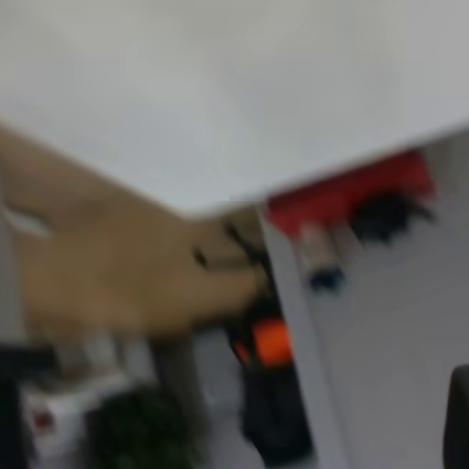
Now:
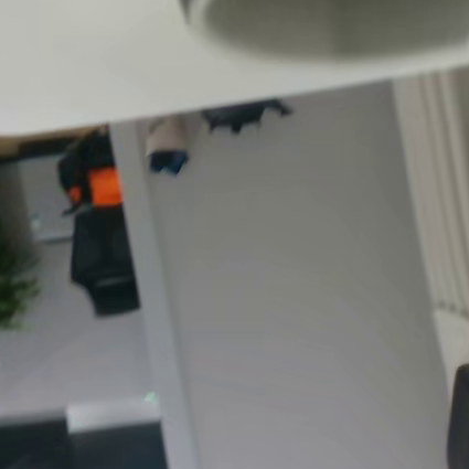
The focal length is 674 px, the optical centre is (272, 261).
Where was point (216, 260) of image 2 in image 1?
[382, 373]
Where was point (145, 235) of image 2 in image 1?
[310, 357]
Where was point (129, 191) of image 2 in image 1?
[292, 316]
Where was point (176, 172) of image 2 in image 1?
[335, 292]
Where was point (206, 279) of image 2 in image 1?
[375, 394]
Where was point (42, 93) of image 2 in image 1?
[213, 146]
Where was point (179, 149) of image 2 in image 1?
[333, 268]
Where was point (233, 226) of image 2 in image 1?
[394, 337]
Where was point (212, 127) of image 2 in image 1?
[361, 241]
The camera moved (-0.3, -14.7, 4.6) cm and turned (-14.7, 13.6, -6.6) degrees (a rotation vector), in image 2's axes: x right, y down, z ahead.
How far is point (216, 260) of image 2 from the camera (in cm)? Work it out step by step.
Same point in image 1: (382, 373)
Lens distortion: small
Corrected for the turn = (382, 373) rotated by (14.7, -13.6, 6.6) degrees = (217, 201)
Parallax in y = 201 - 260 = -59 px
Pixels from centre = 201 - 261 = -60 px
Depth = (focal length * move down - pixels from centre * move ahead) / parallax = (674 * (-14.7) - (-60) * 4.6) / (-59) = (-9907.8 - (-276)) / (-59) = -9631.8 / (-59) = 163.3 cm
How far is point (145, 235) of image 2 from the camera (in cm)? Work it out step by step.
Same point in image 1: (310, 357)
Lens distortion: small
Corrected for the turn = (310, 357) rotated by (14.7, -13.6, 6.6) degrees = (147, 177)
Parallax in y = 177 - 235 = -58 px
Pixels from centre = 177 - 261 = -84 px
Depth = (focal length * move down - pixels from centre * move ahead) / parallax = (674 * (-14.7) - (-84) * 4.6) / (-58) = (-9907.8 - (-386.4)) / (-58) = -9521.4 / (-58) = 164.2 cm
